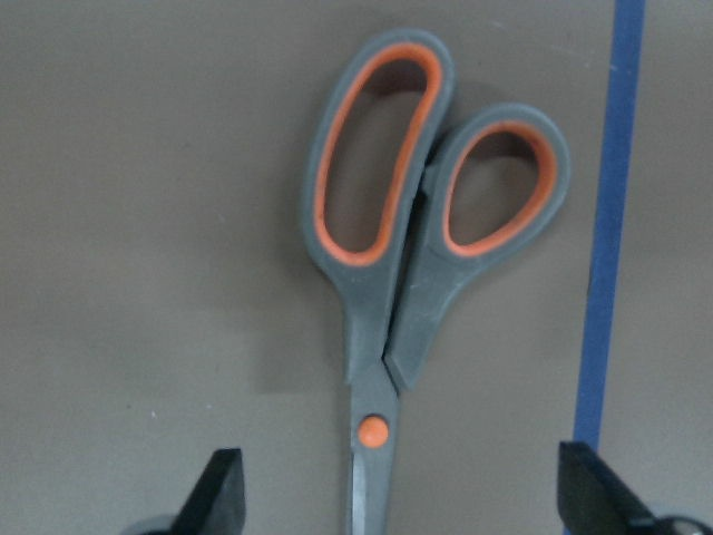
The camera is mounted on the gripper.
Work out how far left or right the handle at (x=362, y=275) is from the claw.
left: 0.4in
